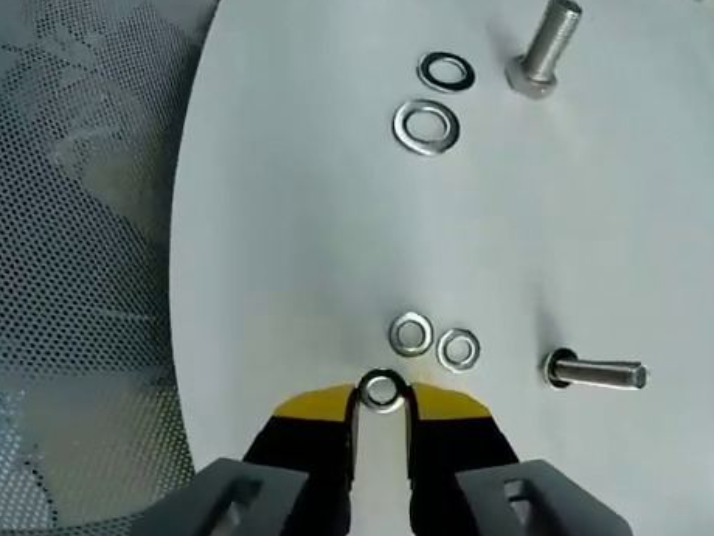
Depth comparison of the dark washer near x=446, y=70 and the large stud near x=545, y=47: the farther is the dark washer.
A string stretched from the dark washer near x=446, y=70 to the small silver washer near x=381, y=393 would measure 18.4 cm.
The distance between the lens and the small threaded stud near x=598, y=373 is 9.7 cm.
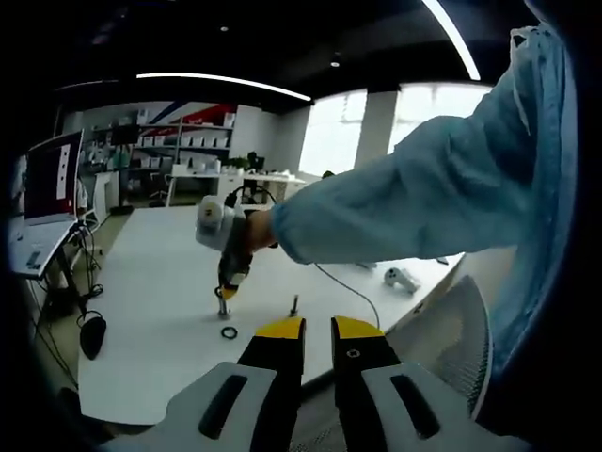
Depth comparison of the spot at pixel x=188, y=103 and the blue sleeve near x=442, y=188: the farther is the spot at pixel x=188, y=103.
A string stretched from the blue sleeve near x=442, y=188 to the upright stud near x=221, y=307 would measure 44.5 cm.
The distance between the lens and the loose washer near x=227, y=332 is 34.9 cm.
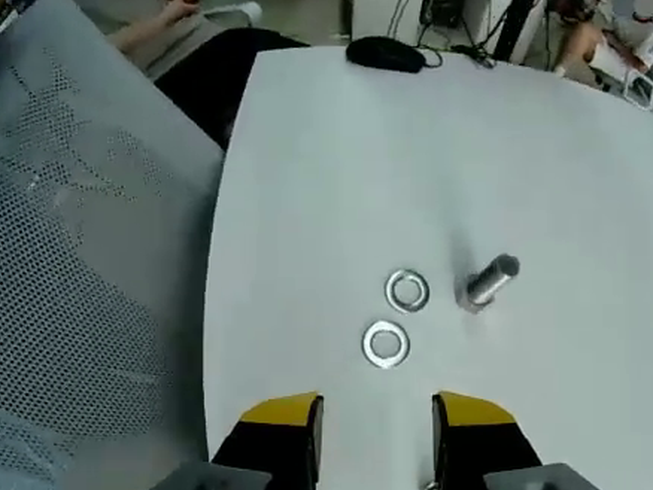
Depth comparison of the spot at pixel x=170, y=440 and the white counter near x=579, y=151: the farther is the white counter near x=579, y=151.
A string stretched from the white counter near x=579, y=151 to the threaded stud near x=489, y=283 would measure 31.0 cm.
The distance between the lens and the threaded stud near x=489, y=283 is 20.0 cm.
